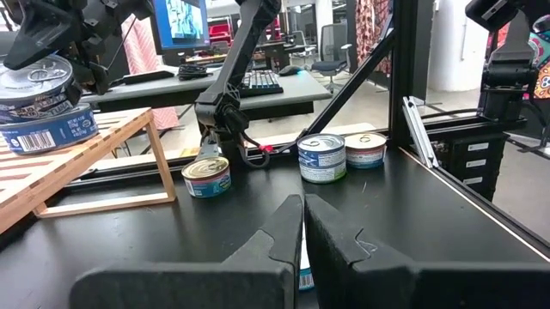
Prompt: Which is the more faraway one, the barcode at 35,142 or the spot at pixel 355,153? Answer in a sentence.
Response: Comparing the spot at pixel 355,153 and the barcode at 35,142, the more distant object is the spot at pixel 355,153.

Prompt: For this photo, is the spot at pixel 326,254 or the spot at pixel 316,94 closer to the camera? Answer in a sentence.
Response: Of the spot at pixel 326,254 and the spot at pixel 316,94, the one in front from the camera's view is the spot at pixel 326,254.

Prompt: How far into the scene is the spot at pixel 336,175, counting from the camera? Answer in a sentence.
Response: Along the camera's viewing axis, the spot at pixel 336,175 is 47.9 centimetres out.

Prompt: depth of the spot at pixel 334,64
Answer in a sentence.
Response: Seen from the camera, the spot at pixel 334,64 lies at a depth of 423.0 centimetres.

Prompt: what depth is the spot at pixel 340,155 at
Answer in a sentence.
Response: From the viewpoint of this photo, the spot at pixel 340,155 is 47.5 centimetres away.

